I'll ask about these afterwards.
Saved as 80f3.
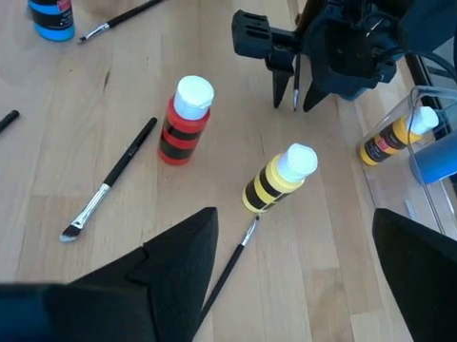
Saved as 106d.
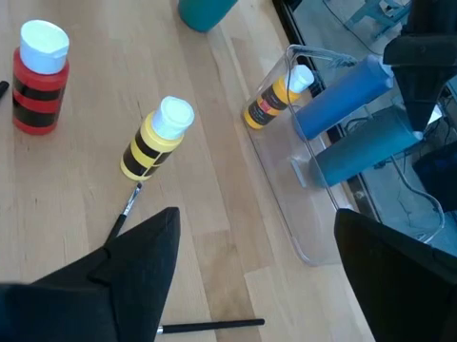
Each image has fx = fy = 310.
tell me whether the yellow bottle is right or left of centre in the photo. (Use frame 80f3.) right
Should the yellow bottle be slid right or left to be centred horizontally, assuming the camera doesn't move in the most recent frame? right
